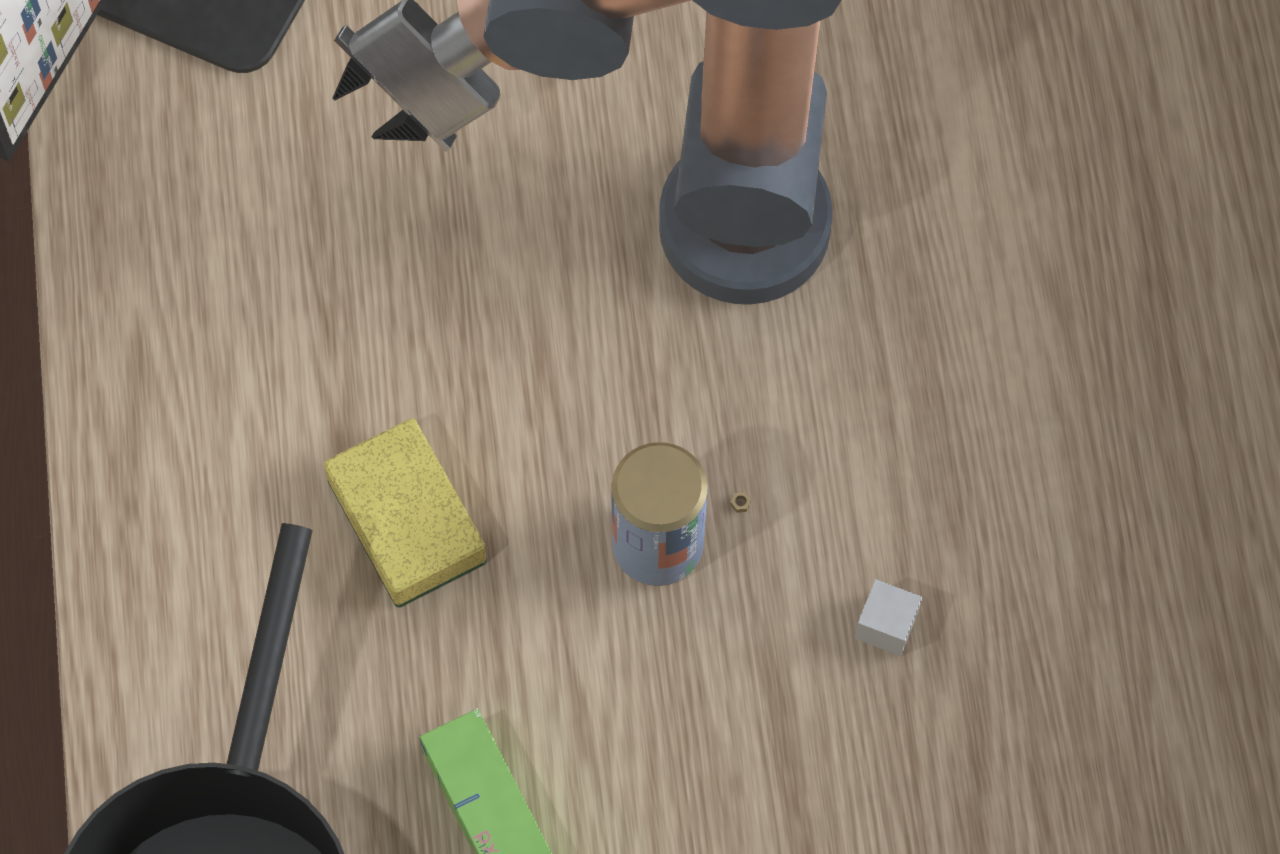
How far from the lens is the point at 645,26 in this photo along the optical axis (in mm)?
2487

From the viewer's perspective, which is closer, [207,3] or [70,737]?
[70,737]

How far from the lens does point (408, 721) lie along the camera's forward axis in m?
2.28

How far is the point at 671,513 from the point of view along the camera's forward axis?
2.21m

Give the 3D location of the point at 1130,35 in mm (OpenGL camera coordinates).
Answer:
(378, 302, -2486)

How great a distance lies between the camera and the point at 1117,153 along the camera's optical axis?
2448mm

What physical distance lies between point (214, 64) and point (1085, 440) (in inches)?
28.37

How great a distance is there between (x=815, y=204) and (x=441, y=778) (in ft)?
1.69

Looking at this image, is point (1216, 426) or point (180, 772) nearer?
point (180, 772)

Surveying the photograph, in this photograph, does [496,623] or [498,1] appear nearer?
[498,1]

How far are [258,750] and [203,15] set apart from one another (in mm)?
627

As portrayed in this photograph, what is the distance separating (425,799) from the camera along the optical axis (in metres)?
2.26

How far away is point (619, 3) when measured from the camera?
2106mm

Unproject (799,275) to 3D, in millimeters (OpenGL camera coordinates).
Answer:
(118, 112, -2380)

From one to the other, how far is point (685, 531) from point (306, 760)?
31.5 centimetres

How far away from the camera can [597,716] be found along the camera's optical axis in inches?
89.83

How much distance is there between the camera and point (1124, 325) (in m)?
2.40
